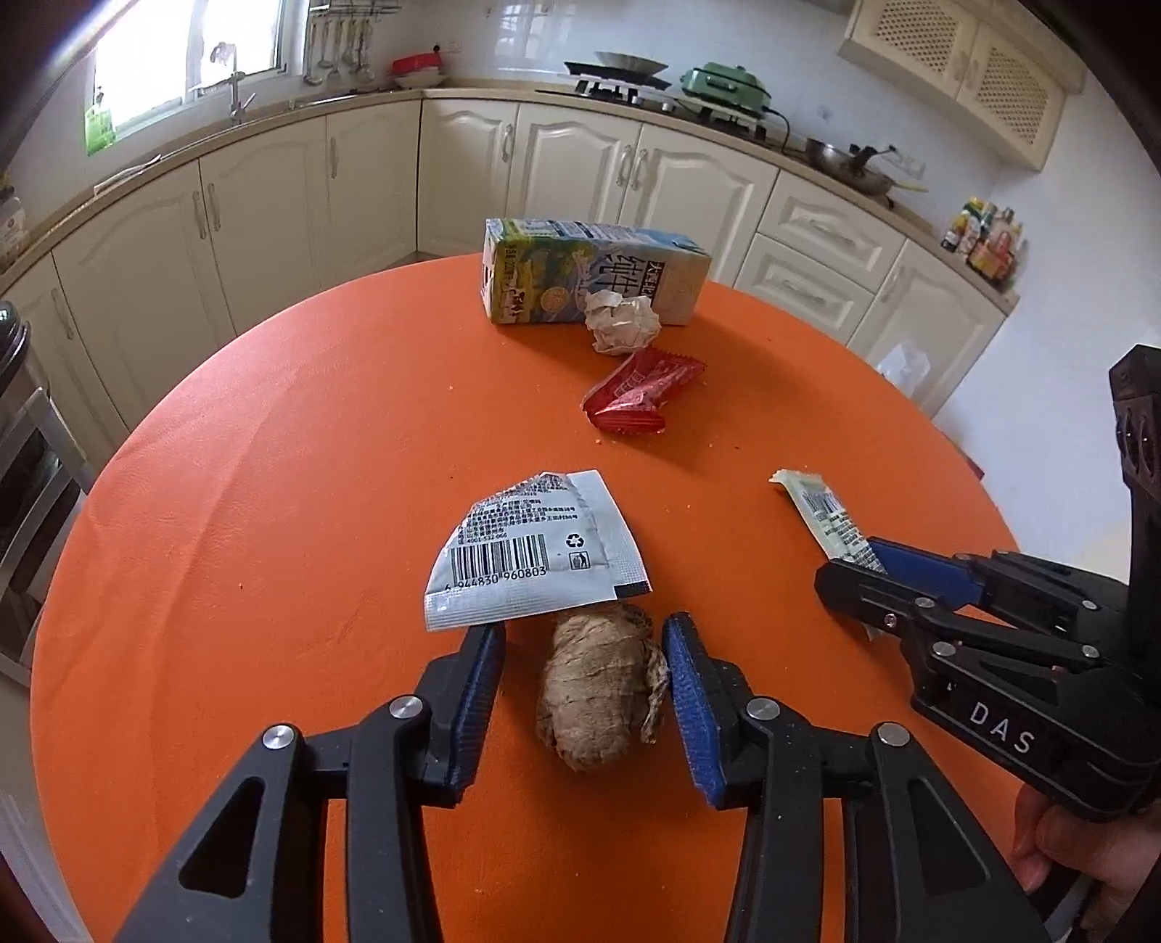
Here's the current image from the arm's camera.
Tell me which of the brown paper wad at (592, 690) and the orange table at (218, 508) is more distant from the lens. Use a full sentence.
Looking at the brown paper wad at (592, 690) and the orange table at (218, 508), the one further back is the orange table.
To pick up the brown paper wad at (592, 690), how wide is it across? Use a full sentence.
The real width of the brown paper wad at (592, 690) is roughly 3.4 cm.
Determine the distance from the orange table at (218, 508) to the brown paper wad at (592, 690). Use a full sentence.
Measured point to point, the orange table at (218, 508) and the brown paper wad at (592, 690) are 17.4 cm apart.
